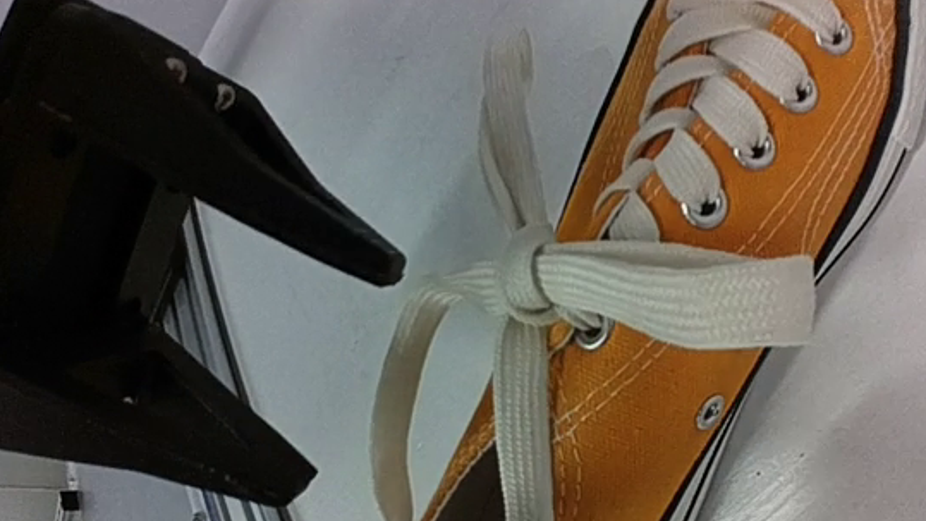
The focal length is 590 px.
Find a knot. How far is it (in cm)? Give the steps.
Position in the image: (526, 301)
Edges: (525, 226), (528, 324)
Apparent size = sqrt((528 - 525)**2 + (324 - 226)**2) = 98 px
Actual size ~ 1.9 cm
Depth = focal length * actual size / apparent size = 590 * 1.9 / 98 = 11.4 cm
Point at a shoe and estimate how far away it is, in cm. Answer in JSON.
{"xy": [755, 134], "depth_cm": 11.0}
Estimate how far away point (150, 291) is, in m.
0.151
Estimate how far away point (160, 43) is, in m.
0.107
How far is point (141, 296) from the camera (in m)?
0.149
